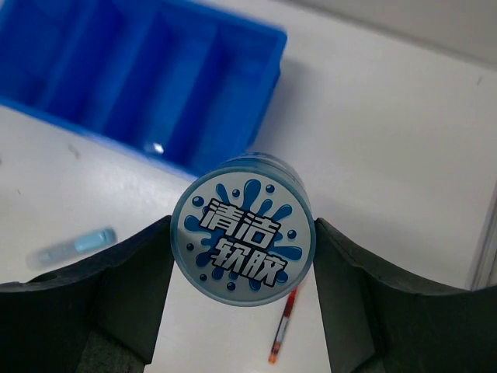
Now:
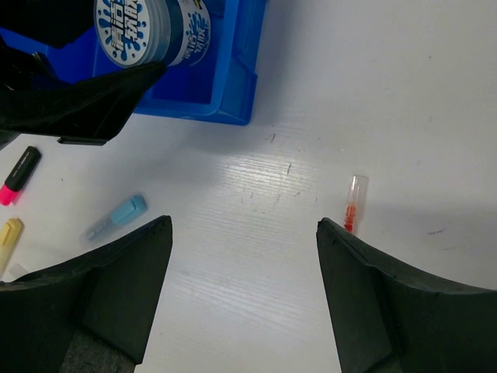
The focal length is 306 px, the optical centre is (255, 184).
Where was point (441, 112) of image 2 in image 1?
[370, 219]
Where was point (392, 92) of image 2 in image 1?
[342, 197]
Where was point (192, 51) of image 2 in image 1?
moved
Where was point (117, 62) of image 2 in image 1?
moved
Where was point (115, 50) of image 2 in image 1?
moved
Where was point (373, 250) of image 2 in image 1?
on the gripper
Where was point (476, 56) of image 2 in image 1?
[396, 189]
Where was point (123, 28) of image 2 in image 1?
moved
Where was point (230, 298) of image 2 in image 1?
[180, 336]
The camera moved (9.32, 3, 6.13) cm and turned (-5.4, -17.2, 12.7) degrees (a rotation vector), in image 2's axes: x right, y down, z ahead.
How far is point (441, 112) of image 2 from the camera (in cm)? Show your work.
In image 1: (370, 219)
Lens distortion: small
With the camera's turn undone = (370, 219) rotated by (5.4, 17.2, -12.7) degrees = (494, 151)
Disparity in x = 494 - 441 = 53 px
Pixels from centre = 494 - 255 = 239 px
Depth = (focal length * move right - pixels from centre * move ahead) / disparity = (306 * 9.32 - 239 * 6.13) / 53 = (2851.92 - 1465.07) / 53 = 1386.85 / 53 = 26.2 cm
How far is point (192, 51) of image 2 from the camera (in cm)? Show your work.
In image 1: it moved, so can't triangulate
Depth: about 25.6 cm
